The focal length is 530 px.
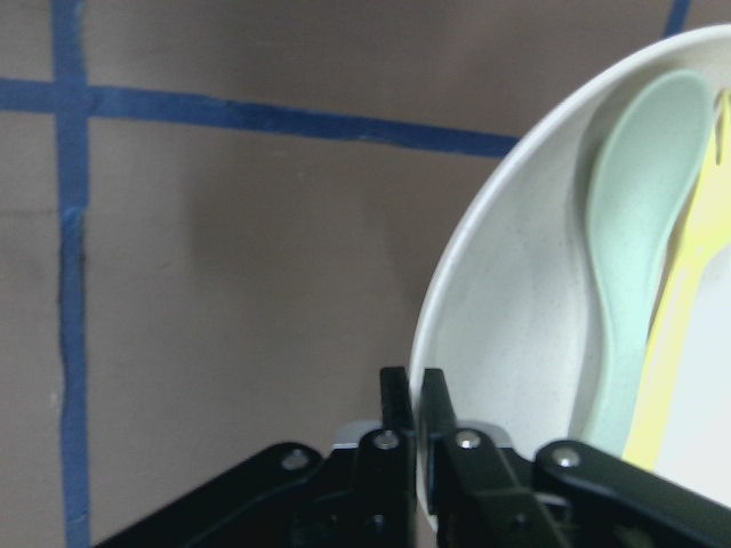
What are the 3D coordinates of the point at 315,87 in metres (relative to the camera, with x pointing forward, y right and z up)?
(0.205, -0.023, 0.071)

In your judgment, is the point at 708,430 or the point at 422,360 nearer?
the point at 422,360

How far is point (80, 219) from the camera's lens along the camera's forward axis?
19.4 centimetres

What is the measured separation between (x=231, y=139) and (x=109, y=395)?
0.118 metres

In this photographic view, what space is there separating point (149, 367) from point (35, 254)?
62 mm

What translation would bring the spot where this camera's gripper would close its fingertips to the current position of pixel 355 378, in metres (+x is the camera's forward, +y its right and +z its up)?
(0.100, -0.021, -0.013)

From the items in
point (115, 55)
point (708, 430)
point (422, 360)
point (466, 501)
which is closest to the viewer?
point (466, 501)

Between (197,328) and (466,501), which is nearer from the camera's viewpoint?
(466,501)

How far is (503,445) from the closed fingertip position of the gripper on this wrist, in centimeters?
5.0

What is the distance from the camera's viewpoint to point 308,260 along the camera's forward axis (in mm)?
229

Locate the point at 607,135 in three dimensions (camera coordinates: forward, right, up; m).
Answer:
(0.162, 0.071, 0.042)

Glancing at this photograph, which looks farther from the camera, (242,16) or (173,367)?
(173,367)

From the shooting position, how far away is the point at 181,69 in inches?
7.38

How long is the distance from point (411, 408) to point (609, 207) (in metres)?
0.095

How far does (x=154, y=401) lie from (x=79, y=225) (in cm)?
8.1

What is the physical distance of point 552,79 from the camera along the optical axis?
23.6cm

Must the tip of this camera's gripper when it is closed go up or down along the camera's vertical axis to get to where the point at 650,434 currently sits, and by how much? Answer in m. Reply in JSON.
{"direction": "down", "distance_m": 0.023}

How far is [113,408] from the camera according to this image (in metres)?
0.224

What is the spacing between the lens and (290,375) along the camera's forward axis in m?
0.247

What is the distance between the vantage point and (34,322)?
0.201 metres

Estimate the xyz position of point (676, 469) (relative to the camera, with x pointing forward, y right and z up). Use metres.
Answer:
(0.209, 0.119, -0.078)

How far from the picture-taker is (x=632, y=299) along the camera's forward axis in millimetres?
187

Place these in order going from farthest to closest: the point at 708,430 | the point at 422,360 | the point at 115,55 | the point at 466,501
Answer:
the point at 708,430, the point at 115,55, the point at 422,360, the point at 466,501

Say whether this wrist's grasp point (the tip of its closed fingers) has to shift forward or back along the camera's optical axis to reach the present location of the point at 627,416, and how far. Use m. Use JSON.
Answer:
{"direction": "forward", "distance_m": 0.035}

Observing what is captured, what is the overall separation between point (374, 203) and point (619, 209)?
98mm

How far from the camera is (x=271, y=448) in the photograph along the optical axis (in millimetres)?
107
